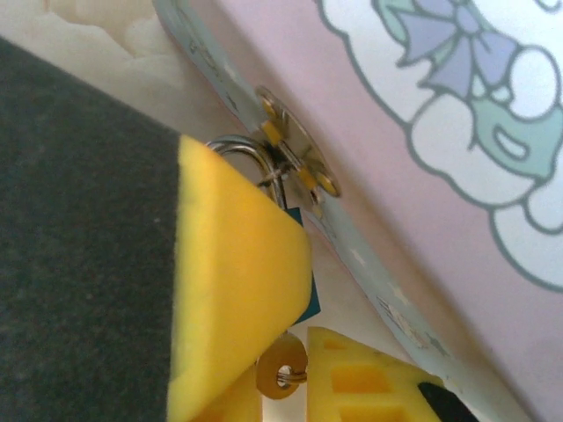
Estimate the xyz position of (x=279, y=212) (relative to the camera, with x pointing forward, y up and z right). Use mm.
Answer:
(59, 0, 0)

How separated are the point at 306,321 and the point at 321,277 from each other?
0.02 meters

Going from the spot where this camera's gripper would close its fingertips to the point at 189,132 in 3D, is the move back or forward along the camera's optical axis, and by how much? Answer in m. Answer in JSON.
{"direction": "forward", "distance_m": 0.027}

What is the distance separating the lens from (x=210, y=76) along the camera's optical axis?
0.365ft

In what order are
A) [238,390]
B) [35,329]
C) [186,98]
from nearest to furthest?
[35,329] → [238,390] → [186,98]

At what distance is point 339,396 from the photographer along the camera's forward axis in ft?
0.20

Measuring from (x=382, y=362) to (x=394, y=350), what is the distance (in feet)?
0.18

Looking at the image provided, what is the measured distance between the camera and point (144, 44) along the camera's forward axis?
0.12 m

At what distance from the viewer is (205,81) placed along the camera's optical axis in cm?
12.2

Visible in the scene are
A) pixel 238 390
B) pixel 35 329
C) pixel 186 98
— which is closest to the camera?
pixel 35 329

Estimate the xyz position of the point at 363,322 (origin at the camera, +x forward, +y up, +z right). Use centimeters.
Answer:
(11.9, -3.7, 2.8)

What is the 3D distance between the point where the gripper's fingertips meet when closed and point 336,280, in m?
0.04

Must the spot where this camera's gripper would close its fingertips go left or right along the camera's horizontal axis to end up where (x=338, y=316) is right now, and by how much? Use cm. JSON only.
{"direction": "right", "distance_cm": 1.9}

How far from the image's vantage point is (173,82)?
0.12 meters

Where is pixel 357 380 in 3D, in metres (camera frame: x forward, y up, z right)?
(0.073, -0.035, 0.016)

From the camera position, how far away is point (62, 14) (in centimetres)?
12.1

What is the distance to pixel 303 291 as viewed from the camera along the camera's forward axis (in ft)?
0.22

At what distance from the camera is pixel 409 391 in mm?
61

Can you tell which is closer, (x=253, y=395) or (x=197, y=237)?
(x=197, y=237)

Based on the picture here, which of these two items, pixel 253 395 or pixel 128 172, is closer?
pixel 128 172

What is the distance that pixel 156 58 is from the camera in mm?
122

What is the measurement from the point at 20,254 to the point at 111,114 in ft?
0.06

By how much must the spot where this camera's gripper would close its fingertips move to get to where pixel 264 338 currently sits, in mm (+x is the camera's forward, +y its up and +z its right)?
(-41, 17, -3)

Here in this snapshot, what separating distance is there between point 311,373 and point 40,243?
0.177ft

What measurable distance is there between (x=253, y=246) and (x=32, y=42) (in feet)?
0.41
